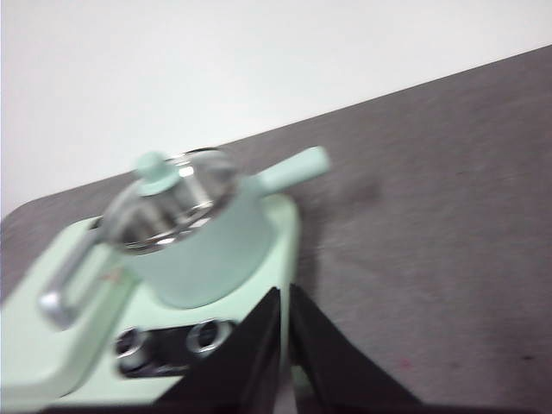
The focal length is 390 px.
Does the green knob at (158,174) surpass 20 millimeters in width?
yes
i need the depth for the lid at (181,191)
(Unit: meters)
approximately 0.396 meters
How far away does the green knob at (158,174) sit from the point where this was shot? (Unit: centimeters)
approximately 37.3 centimeters
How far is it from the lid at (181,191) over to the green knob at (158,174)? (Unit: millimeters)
approximately 32 millimeters
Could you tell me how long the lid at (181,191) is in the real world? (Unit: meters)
approximately 0.146 meters
